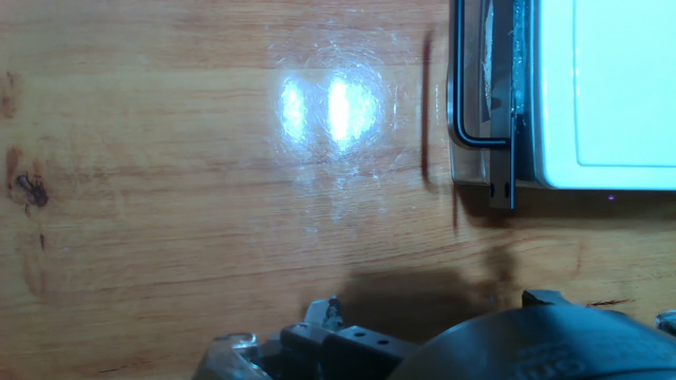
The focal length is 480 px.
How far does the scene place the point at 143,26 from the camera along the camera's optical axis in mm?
424

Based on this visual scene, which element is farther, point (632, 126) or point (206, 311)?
point (206, 311)

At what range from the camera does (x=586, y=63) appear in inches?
8.80

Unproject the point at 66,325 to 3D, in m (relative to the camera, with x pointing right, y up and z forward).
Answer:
(-0.251, -0.119, 0.431)

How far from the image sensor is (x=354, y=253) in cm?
42.8

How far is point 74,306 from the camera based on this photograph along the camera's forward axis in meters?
0.431

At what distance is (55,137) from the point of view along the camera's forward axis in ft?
1.400

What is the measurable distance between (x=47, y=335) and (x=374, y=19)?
1.335 feet

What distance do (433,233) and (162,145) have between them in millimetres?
255

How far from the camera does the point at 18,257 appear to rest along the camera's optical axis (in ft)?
1.409

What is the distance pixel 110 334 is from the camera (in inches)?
16.98

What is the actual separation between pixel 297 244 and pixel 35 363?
0.261m

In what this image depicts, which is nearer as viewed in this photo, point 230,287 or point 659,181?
point 659,181

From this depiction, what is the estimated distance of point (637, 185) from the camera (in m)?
0.225

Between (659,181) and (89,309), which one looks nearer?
(659,181)

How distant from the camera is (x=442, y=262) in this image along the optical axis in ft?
1.404

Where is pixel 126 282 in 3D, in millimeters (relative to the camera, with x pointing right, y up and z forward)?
(-196, -80, 430)

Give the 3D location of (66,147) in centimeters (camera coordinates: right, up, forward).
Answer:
(-24.8, 4.1, 42.7)

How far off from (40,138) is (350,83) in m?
0.279

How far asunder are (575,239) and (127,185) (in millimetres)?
401

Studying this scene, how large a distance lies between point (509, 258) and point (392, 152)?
141 mm
